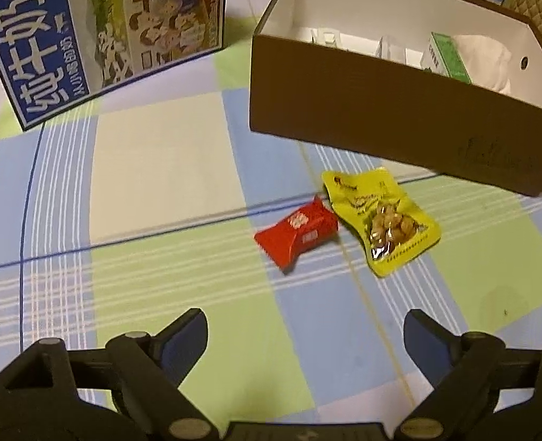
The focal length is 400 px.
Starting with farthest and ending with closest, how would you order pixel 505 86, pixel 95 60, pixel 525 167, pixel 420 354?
pixel 505 86
pixel 95 60
pixel 525 167
pixel 420 354

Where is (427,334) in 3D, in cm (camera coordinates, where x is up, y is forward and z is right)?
(-3.7, 11.6, 5.0)

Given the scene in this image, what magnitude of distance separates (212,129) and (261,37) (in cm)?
12.4

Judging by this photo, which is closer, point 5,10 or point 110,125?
point 5,10

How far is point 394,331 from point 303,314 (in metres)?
0.075

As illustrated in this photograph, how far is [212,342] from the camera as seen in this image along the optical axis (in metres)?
0.288

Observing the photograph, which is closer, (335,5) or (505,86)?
(505,86)

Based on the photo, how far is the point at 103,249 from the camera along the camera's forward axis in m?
0.326

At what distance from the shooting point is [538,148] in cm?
32.7

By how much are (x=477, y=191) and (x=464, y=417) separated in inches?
15.08

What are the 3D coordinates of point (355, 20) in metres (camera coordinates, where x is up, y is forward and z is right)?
(0.289, 0.511, 0.117)

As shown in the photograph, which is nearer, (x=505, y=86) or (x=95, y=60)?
(x=95, y=60)

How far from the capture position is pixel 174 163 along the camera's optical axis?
0.382 meters

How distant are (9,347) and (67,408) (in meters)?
0.284

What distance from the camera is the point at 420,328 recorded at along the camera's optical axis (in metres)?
0.123

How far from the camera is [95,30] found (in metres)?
0.360

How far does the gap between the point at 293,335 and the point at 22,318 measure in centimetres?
23.2

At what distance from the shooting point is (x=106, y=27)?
366mm

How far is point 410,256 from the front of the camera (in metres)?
0.331

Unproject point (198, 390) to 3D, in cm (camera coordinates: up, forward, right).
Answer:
(-12.3, 26.5, -5.5)

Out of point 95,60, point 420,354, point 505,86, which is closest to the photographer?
point 420,354

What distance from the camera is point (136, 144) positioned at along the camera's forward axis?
0.394 metres

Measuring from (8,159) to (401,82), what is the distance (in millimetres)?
416
